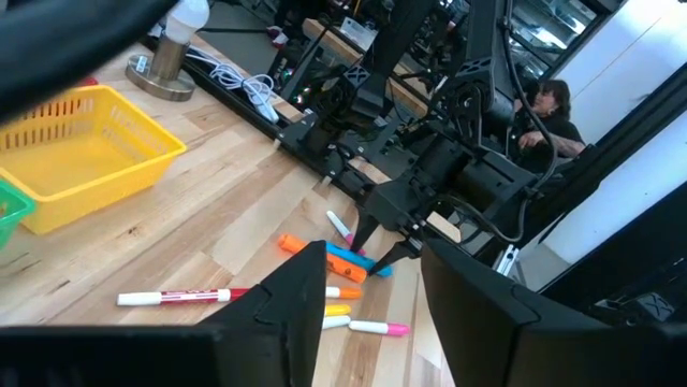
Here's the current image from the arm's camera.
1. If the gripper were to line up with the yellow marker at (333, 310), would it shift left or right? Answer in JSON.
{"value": "left"}
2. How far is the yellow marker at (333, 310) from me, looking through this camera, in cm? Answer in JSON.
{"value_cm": 38.5}
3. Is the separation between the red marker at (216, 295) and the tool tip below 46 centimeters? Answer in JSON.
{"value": true}
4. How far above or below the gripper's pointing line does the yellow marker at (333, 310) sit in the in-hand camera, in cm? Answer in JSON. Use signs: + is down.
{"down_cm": 19.4}
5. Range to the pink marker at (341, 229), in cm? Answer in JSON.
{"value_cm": 51.8}
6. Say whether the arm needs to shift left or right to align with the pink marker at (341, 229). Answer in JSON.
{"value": "left"}
